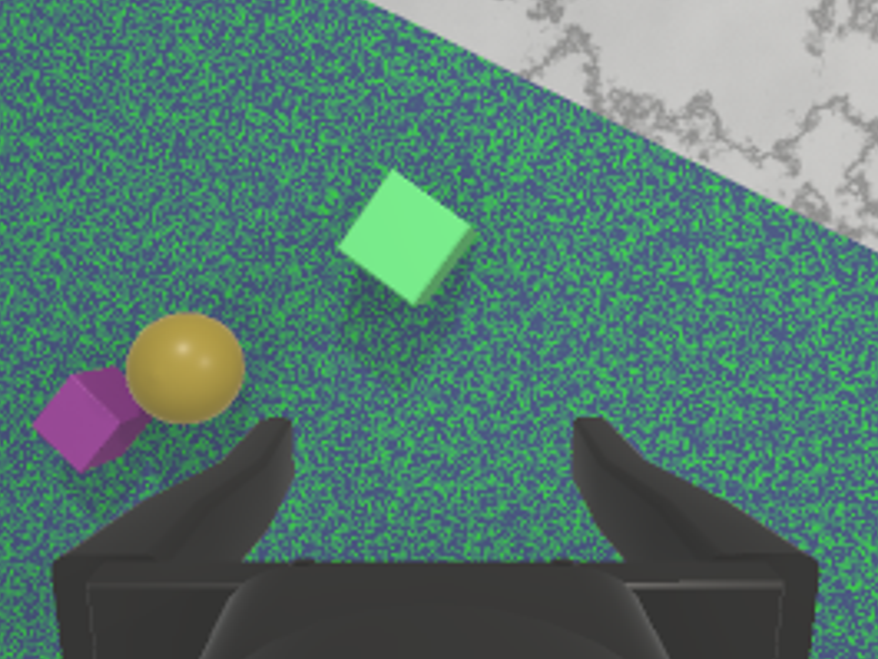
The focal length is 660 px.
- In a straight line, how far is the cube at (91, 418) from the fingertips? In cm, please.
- about 16.2 cm
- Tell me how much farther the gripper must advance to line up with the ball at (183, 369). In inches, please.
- about 2.9 in
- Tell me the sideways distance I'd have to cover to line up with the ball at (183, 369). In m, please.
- left: 0.087 m
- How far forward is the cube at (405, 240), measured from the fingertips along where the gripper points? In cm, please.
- about 7.6 cm
